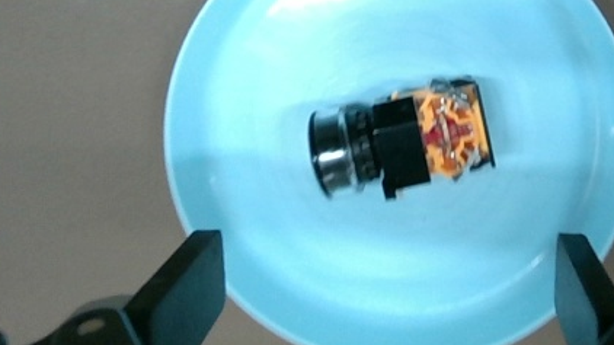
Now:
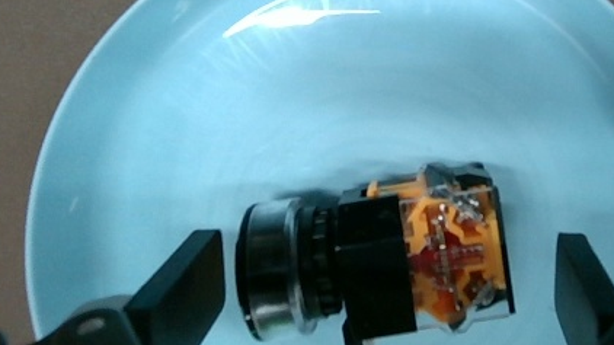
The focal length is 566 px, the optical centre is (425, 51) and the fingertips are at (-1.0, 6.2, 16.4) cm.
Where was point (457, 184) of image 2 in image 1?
[451, 85]
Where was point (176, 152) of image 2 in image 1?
[257, 82]
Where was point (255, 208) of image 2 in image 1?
[316, 114]
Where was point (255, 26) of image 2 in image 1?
out of view
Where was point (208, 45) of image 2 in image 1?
[273, 7]
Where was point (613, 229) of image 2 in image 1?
[565, 120]
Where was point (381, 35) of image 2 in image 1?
out of view
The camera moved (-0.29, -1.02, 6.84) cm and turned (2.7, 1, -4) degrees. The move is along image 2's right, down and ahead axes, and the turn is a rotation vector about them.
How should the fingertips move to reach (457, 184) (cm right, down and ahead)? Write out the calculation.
In image 1: (451, 85)
Lens distortion: small
Without the rotation = (451, 85) rotated by (-2.7, -1, 4) degrees = (438, 113)
Parallax in y = 113 - 184 = -71 px
Pixels from centre = 113 - 51 = 62 px
Depth = (focal length · move down - pixels from centre · move ahead) / parallax = (566 · (-1.02) - 62 · 6.84) / (-71) = (-577.32 - 424.08) / (-71) = -1001.4 / (-71) = 14.1 cm
Right of the camera = (x - centre x) · depth / focal length = (457 - 425) · 14.1 / 566 = 0.8 cm
Down from the camera = (y - centre y) · depth / focal length = (184 - 51) · 14.1 / 566 = 3.3 cm
From the fingertips = (right, down, depth) - fingertips = (0.8, 3.3, 14.1) - (-1.0, 6.2, 16.4) = (1.8, -2.9, -2.3) cm
Between the fingers? no
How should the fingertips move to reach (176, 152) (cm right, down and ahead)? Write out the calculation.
In image 1: (257, 82)
Lens distortion: small
Without the rotation = (257, 82) rotated by (-2.7, -1, 4) degrees = (243, 97)
Parallax in x = 243 - 176 = 67 px
Pixels from centre = 243 - 425 = -182 px
Depth = (focal length · move right - pixels from centre · move ahead) / parallax = (566 · (-0.29) - (-182) · 6.84) / 67 = (-164.14 - (-1244.88)) / 67 = 1080.74 / 67 = 16.1 cm
Right of the camera = (x - centre x) · depth / focal length = (176 - 425) · 16.1 / 566 = -7.1 cm
Down from the camera = (y - centre y) · depth / focal length = (152 - 51) · 16.1 / 566 = 2.9 cm
From the fingertips = (right, down, depth) - fingertips = (-7.1, 2.9, 16.1) - (-1.0, 6.2, 16.4) = (-6.1, -3.3, -0.3) cm
Between the fingers? no
